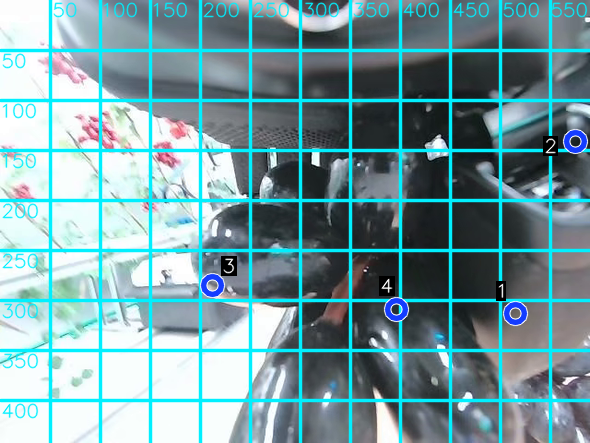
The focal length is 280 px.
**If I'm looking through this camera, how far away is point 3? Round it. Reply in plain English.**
The camera is 6 centimetres from point 3.

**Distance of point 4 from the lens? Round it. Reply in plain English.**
About 7 centimetres.

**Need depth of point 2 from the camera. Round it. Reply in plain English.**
Around 6 centimetres.

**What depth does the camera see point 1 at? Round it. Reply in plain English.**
It's roughly 7 centimetres from the lens.

